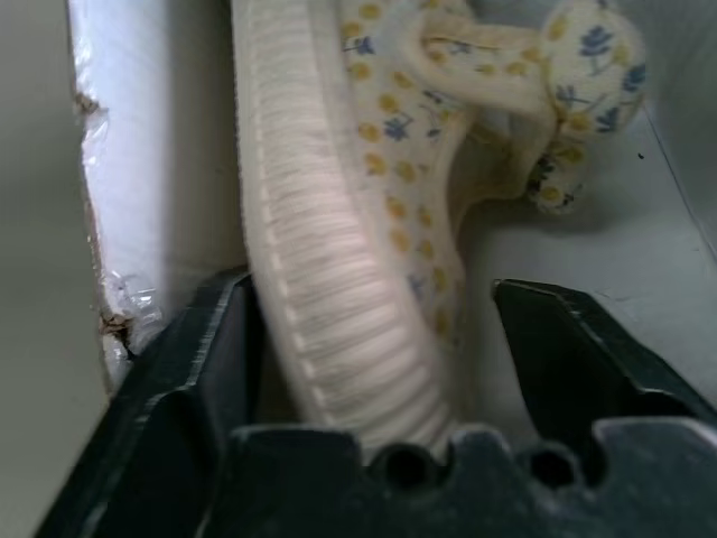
point [137, 188] z-depth = 3.2 inches
range to point [602, 311] = 2.9 inches
point [105, 136] distance from point [602, 311] = 3.6 inches
depth at point [582, 354] = 2.8 inches
direct distance point [645, 219]–point [582, 354] = 3.3 inches
point [120, 175] depth value = 3.1 inches
sensor-to-point [645, 219] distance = 5.2 inches
